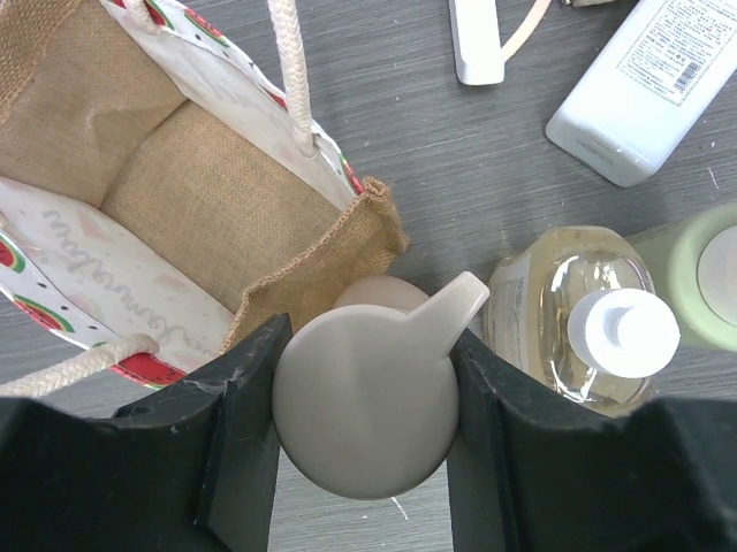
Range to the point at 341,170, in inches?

8.3 inches

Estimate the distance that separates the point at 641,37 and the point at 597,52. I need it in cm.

4.8 centimeters

